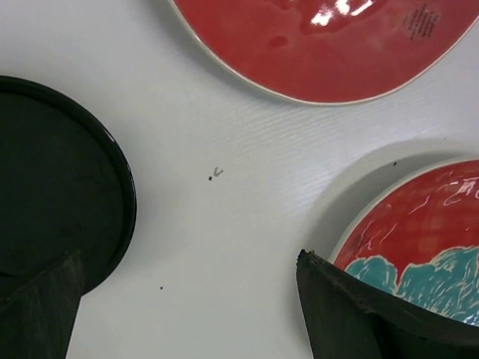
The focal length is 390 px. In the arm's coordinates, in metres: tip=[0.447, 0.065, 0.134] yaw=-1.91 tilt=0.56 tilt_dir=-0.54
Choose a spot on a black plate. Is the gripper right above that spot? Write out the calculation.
Black plate: at (7, 178)
Spot straight below the gripper: (174, 184)
Gap right in the picture ≈ -0.100 m
Gap up in the picture ≈ 0.012 m
Picture right, in the arm's axes = (cos(yaw), sin(yaw)) = (cos(-1.91), sin(-1.91)) = (-0.333, -0.943)
Picture up, in the arm's axes = (-sin(yaw), cos(yaw)) = (0.943, -0.333)
Move = gap right · picture right + gap up · picture up = -0.100 · (-0.333, -0.943) + 0.012 · (0.943, -0.333) = (0.045, 0.090) m
Goal = tip + move = (0.447, 0.065) + (0.045, 0.090) = (0.492, 0.155) m
Distance to move = √(0.045² + 0.090²) = 0.101 m
Lined up (within 0.02 m)? 0.101 ≥ 0.02, so no
